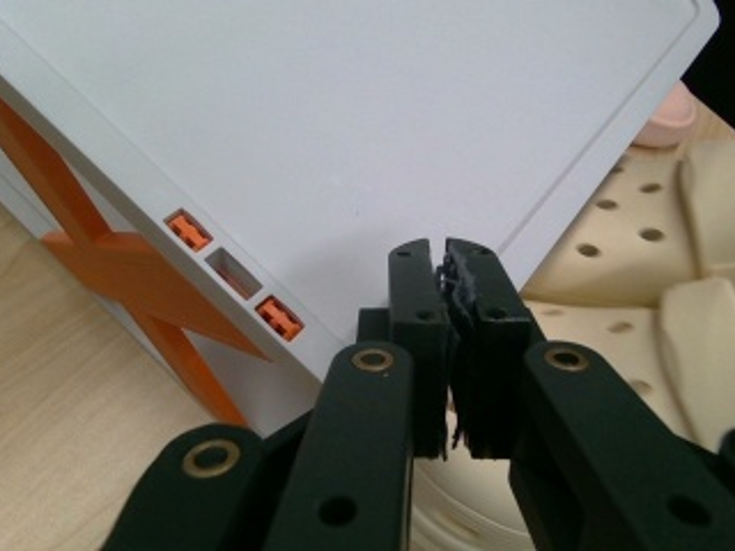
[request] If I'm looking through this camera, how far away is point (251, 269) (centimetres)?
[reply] Depth: 10.5 centimetres.
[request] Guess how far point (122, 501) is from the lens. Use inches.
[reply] Close to 9.0 inches.
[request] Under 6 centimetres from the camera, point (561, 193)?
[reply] no
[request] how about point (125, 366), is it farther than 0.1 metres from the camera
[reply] yes
